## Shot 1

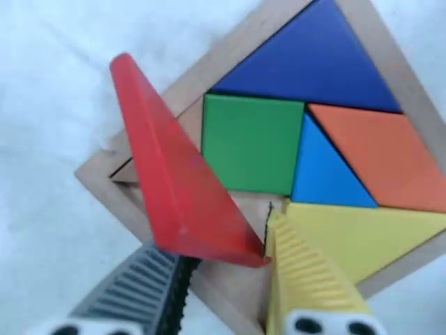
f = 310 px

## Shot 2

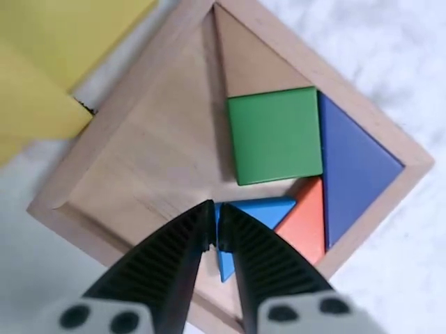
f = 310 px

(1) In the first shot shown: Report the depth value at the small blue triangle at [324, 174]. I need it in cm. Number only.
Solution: 11.6
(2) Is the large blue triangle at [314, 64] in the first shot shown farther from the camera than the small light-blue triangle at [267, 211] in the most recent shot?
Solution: no
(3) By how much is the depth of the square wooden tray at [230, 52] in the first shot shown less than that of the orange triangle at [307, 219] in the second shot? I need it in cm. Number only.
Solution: 2.3
